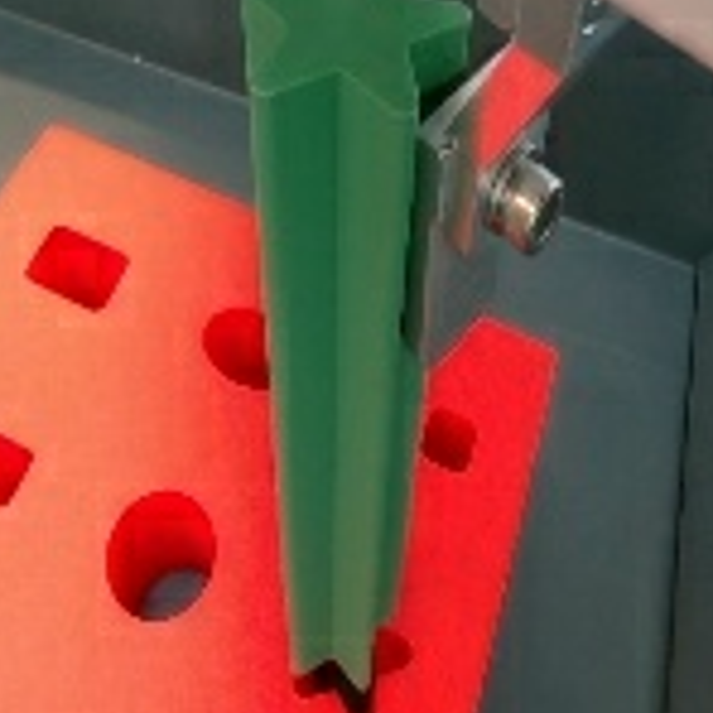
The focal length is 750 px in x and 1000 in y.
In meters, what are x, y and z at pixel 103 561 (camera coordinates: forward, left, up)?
(0.242, 0.082, -0.050)

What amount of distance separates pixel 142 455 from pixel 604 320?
22.5 cm

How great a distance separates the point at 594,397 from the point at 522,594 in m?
0.09

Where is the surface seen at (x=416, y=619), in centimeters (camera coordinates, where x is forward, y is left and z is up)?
(24.1, -2.0, -6.4)

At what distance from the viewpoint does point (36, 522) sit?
247 mm

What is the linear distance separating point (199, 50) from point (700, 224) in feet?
0.88

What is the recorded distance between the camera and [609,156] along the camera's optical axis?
37.3 centimetres

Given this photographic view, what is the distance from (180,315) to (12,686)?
0.377ft

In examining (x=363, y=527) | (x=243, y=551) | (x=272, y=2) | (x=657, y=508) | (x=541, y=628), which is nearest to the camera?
(x=272, y=2)

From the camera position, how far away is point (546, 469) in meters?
0.33

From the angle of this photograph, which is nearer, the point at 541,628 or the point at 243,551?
the point at 243,551

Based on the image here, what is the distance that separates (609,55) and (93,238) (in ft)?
0.78

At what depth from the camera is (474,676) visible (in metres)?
0.23

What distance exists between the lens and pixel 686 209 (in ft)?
1.22

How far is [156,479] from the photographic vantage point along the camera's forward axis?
10.12 inches

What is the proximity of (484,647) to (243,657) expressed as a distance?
7.7 cm

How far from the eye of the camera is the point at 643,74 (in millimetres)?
351

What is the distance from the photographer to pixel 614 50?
0.35 meters

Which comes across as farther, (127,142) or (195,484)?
(127,142)

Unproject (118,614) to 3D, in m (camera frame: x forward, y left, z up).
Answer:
(0.235, 0.076, -0.061)

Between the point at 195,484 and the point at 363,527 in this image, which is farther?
the point at 195,484

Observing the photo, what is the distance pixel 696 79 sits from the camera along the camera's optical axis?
0.34 metres

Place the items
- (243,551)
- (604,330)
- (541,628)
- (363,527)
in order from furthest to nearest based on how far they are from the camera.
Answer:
(604,330)
(541,628)
(243,551)
(363,527)
